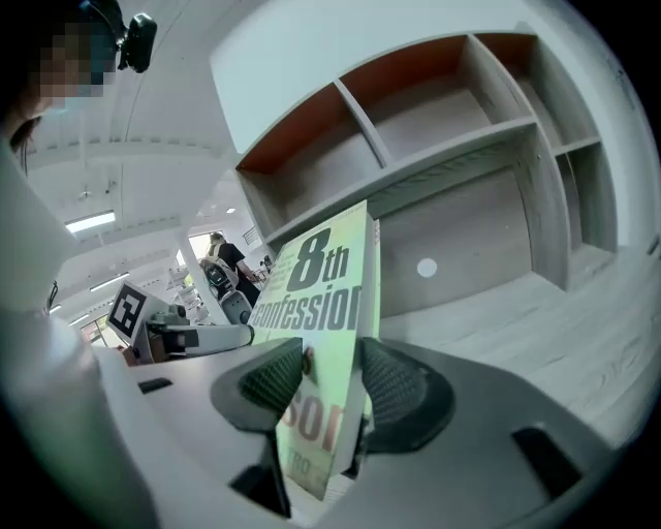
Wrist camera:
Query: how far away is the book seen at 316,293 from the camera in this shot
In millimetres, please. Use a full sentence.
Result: The camera is separated from the book seen at 316,293 by 131mm.
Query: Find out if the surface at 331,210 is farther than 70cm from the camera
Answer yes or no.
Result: no
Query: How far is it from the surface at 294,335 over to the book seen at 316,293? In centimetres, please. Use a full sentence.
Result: The book seen at 316,293 lies at a distance from the surface at 294,335 of about 4.0cm.
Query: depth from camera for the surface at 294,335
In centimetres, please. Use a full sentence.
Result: The camera is separated from the surface at 294,335 by 12.2cm.
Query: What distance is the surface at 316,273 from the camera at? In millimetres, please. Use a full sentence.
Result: The surface at 316,273 has a depth from the camera of 143mm.
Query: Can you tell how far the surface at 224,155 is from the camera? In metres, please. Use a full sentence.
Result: The depth of the surface at 224,155 is 1.671m.
